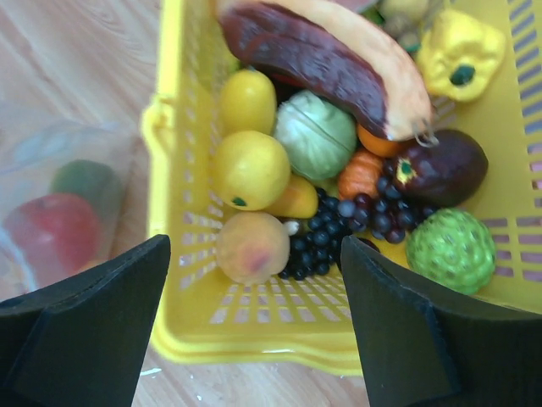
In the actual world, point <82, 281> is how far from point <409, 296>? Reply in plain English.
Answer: Point <82, 281> and point <409, 296> are 8.9 cm apart.
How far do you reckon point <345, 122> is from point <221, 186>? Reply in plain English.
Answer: A straight line from point <345, 122> to point <221, 186> would be 14.7 cm long.
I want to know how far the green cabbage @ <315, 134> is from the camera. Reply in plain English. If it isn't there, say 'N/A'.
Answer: The green cabbage @ <315, 134> has a depth from the camera of 33.9 cm.
